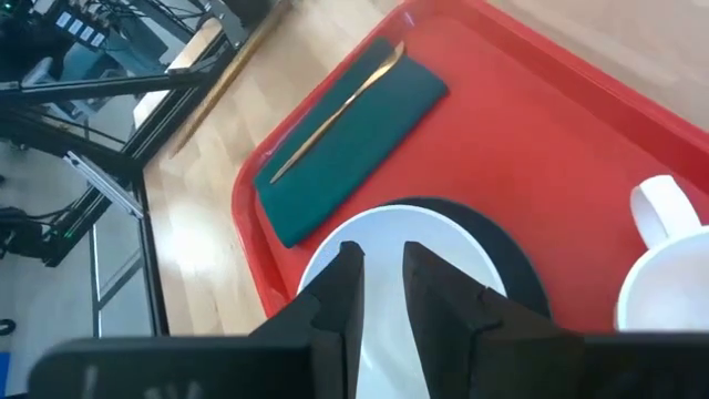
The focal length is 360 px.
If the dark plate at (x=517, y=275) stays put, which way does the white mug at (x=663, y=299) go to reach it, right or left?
Left.
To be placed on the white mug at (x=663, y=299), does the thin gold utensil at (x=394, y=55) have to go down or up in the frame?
Down.
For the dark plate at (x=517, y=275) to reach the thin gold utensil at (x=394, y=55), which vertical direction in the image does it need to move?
Up.
